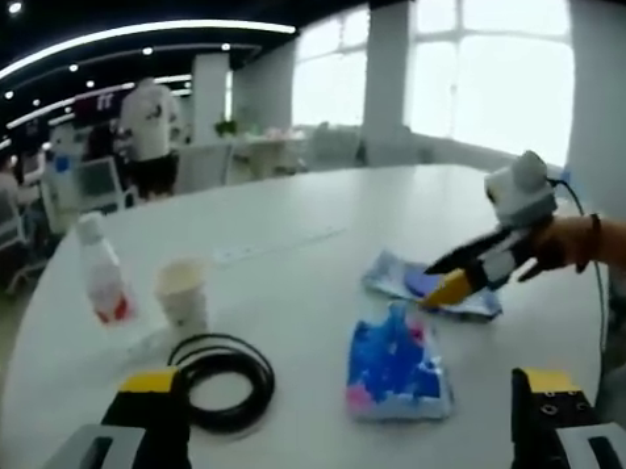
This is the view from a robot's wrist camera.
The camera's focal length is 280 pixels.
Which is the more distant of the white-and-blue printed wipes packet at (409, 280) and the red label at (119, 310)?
Seen from the camera, of the white-and-blue printed wipes packet at (409, 280) and the red label at (119, 310) the further one is the white-and-blue printed wipes packet.
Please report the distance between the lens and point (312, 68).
In camera coordinates, point (312, 68) has a depth of 149.3 inches.
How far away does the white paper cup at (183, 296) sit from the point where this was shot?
The camera's distance to the white paper cup at (183, 296) comes out to 10.8 inches.
